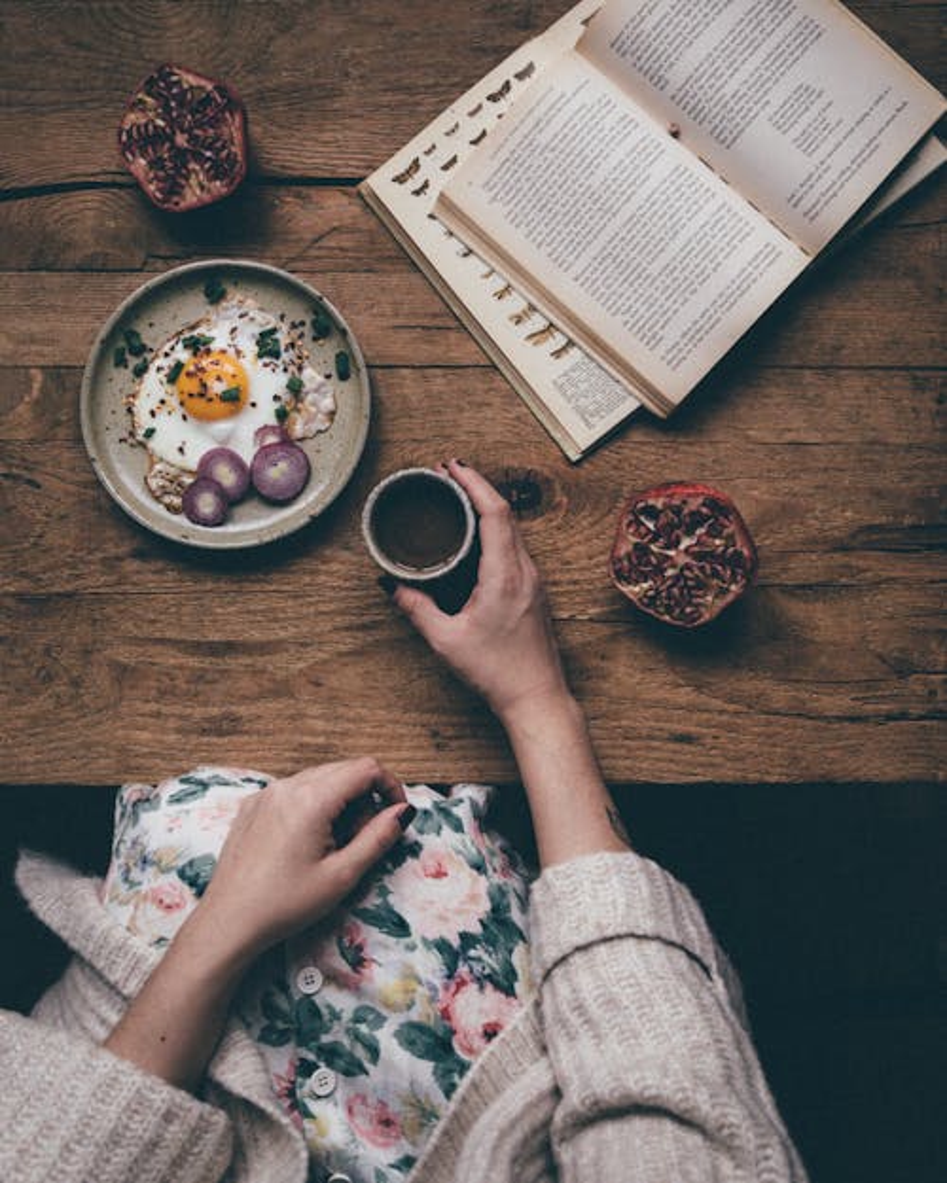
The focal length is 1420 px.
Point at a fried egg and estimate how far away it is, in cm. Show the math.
Pixel: (228, 387)
Edge pixels: (131, 421), (307, 360)
Apparent size = √((307 - 131)² + (421 - 360)²) = 186 px
Actual size ≈ 12.7 cm
Depth = focal length × actual size / apparent size = 1420 × 12.7 / 186 = 97.0 cm
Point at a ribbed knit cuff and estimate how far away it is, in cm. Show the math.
Pixel: (614, 909)
Edge pixels: (531, 905), (703, 917)
Apparent size = √((703 - 531)² + (917 - 905)²) = 172 px
Actual size ≈ 10.7 cm
Depth = focal length × actual size / apparent size = 1420 × 10.7 / 172 = 88.3 cm
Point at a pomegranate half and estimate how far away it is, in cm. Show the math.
Pixel: (682, 553)
Edge pixels: (629, 498), (732, 602)
Apparent size = √((732 - 629)² + (602 - 498)²) = 146 px
Actual size ≈ 9.6 cm
Depth = focal length × actual size / apparent size = 1420 × 9.6 / 146 = 93.4 cm
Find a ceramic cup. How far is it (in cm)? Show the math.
Pixel: (419, 525)
Edge pixels: (385, 477), (451, 572)
Apparent size = √((451 - 385)² + (572 - 477)²) = 116 px
Actual size ≈ 7.5 cm
Depth = focal length × actual size / apparent size = 1420 × 7.5 / 116 = 91.8 cm
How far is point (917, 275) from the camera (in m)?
0.987
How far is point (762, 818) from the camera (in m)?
1.287
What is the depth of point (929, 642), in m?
0.961
